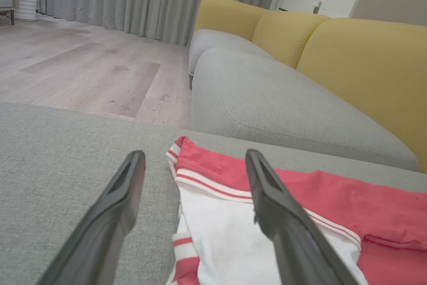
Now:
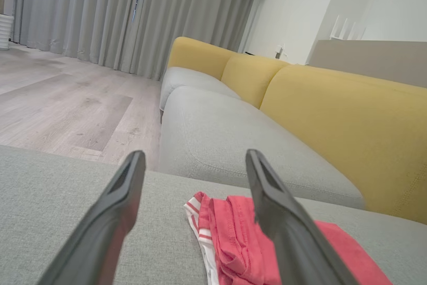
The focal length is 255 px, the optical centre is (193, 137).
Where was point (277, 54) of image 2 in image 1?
[316, 9]
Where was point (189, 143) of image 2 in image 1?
[226, 104]
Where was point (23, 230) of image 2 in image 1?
[69, 186]
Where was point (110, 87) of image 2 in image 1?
[137, 54]
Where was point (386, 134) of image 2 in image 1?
out of view
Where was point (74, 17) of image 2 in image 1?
out of view
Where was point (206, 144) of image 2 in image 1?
[244, 104]
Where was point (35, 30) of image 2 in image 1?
out of view
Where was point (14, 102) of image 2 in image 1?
[46, 72]
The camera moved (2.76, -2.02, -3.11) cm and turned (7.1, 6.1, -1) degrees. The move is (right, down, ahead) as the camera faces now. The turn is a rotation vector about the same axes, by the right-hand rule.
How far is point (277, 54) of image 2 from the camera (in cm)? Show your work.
Match in image 1: (316, 9)
Lens distortion: small
With the camera's turn undone = (316, 9) rotated by (-7.1, -6.1, 1) degrees = (281, 53)
Shift in x = 281 - 277 = 4 px, too small to triangulate
Depth ≈ 233.5 cm
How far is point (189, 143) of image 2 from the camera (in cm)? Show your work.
Match in image 1: (226, 104)
Lens distortion: small
With the camera's turn undone = (226, 104) rotated by (-7.1, -6.1, 1) degrees = (199, 136)
Shift in x = 199 - 189 = 10 px
Pixels from centre = 199 - 193 = 6 px
Depth = (focal length · move right - pixels from centre · move ahead) / shift = (255 · 2.76 - 6 · (-3.11)) / 10 = (703.8 - (-18.66)) / 10 = 722.46 / 10 = 72.2 cm
